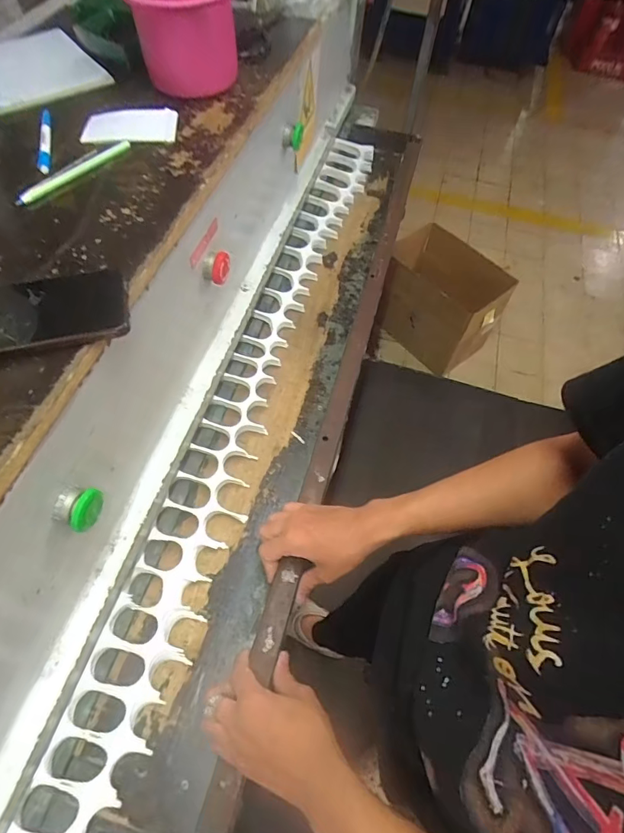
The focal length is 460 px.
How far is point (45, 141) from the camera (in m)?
0.52
